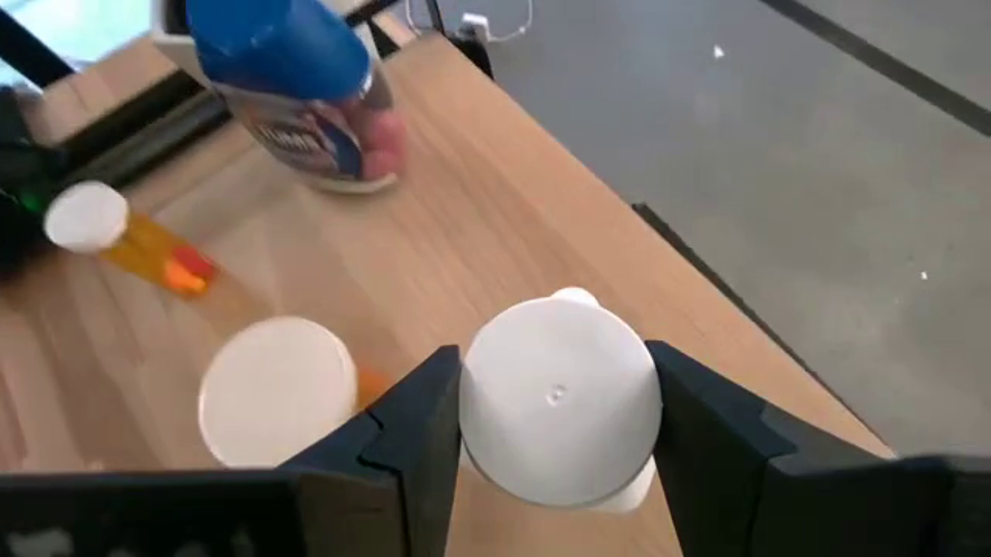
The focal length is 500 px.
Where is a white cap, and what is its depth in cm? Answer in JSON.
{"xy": [87, 211], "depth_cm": 18.4}
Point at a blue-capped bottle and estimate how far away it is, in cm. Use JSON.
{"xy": [287, 62], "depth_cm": 17.3}
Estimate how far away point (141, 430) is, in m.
0.373
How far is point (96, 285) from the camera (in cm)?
42.8
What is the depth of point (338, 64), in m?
0.179
